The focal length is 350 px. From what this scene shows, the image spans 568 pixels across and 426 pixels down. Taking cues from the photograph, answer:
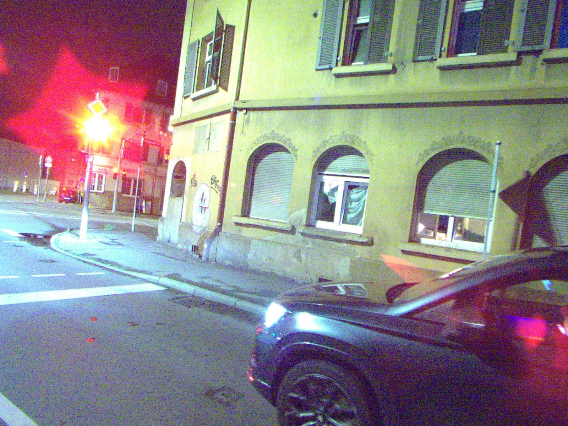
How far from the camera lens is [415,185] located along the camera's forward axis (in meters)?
6.75

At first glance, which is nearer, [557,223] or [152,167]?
[557,223]

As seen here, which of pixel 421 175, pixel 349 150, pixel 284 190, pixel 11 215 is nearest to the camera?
pixel 421 175

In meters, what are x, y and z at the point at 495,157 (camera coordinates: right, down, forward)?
(3.72, -0.93, 6.11)

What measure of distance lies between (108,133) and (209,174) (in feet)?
82.0

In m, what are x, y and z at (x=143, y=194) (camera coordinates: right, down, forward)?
(-12.69, -1.60, 32.11)

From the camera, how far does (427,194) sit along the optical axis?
6.86m

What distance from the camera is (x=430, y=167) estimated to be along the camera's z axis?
6.84 meters

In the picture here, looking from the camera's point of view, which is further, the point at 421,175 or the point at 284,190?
the point at 284,190

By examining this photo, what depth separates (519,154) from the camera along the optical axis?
5.95m

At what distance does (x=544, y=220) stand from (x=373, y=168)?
3.09m

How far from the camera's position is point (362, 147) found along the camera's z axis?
730 cm

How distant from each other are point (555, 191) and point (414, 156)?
7.78ft

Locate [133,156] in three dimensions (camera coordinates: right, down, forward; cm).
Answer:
(-608, -219, 1436)

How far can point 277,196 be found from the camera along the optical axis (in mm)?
8478

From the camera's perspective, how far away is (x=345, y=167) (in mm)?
7676

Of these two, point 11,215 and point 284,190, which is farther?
point 11,215

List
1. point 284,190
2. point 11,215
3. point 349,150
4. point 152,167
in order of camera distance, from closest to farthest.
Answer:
point 349,150
point 284,190
point 11,215
point 152,167

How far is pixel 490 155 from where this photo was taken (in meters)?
6.14

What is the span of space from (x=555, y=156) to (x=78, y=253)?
10275 mm

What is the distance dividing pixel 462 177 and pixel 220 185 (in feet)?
18.8

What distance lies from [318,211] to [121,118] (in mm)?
27871

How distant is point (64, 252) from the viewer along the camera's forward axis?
8.76m
